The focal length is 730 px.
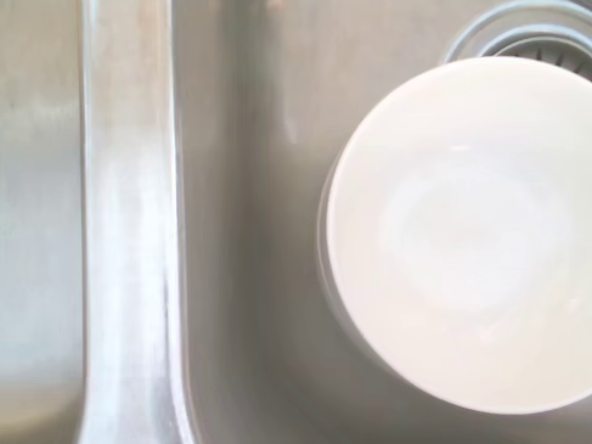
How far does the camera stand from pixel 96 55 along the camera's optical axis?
0.229 m

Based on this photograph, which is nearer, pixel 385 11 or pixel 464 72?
pixel 464 72

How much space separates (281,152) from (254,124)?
0.93 inches

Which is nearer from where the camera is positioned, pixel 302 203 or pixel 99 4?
pixel 99 4

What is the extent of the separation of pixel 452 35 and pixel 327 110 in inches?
3.38

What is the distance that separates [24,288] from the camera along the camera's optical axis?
427 mm

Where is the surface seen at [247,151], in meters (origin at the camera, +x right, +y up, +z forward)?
(-0.027, 0.040, 0.407)

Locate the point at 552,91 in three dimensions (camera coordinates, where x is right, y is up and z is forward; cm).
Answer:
(10.7, 5.4, 30.4)

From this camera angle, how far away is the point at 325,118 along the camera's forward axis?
1.400 ft

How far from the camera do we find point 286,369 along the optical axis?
41.6cm

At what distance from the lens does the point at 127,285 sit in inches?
8.96

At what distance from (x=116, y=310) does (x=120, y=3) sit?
97mm

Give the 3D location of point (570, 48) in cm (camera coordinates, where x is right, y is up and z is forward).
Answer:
(16.0, 10.1, 42.6)

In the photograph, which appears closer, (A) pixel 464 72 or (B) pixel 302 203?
(A) pixel 464 72

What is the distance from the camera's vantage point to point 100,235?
228mm

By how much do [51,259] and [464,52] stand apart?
0.270 m

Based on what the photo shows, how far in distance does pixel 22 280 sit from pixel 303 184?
17.3cm

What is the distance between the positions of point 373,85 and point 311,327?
5.76 inches

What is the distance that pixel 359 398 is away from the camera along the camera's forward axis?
421mm

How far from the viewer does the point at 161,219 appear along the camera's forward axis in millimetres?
229

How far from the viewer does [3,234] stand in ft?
1.404
